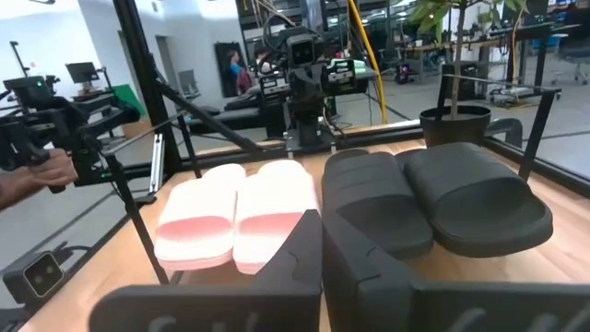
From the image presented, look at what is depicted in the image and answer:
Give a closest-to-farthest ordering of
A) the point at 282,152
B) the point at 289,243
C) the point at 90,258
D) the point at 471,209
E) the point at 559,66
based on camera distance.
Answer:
the point at 289,243, the point at 471,209, the point at 90,258, the point at 282,152, the point at 559,66

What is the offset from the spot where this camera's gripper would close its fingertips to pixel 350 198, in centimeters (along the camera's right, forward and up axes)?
(4.9, 19.6, -1.2)

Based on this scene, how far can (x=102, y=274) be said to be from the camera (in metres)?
0.402

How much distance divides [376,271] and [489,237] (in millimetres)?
234

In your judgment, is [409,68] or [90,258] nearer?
[90,258]

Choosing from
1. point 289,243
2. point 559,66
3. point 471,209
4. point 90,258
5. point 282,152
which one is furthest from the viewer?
point 559,66

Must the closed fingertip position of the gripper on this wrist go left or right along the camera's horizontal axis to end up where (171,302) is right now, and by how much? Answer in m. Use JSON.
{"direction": "left", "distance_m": 0.025}

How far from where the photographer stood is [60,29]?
441.4 centimetres

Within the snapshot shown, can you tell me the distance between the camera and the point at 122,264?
1.372ft

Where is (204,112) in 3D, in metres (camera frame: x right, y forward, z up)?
(-0.217, 0.731, 0.138)

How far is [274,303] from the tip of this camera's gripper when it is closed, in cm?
7.5

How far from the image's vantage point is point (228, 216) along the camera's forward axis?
0.317 meters

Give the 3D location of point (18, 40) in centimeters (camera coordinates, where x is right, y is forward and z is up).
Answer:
(-384.3, 416.0, 180.4)

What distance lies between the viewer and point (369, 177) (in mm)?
329

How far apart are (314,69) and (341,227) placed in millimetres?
513

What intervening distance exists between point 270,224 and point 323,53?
1.301 feet

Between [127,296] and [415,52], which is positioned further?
[415,52]

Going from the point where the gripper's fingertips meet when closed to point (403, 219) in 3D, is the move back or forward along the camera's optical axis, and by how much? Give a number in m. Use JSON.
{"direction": "forward", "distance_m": 0.181}

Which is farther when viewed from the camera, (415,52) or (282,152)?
(415,52)

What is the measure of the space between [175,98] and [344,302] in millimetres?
728

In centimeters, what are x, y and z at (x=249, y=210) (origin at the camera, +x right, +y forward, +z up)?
(-4.6, 31.6, -4.5)

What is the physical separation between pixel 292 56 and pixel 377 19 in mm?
4555

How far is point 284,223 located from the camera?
313mm

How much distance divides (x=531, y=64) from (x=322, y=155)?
4.683 meters

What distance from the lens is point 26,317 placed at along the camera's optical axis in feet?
1.121

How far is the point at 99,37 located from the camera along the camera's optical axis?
479.6cm

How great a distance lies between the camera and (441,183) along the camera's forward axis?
289 mm
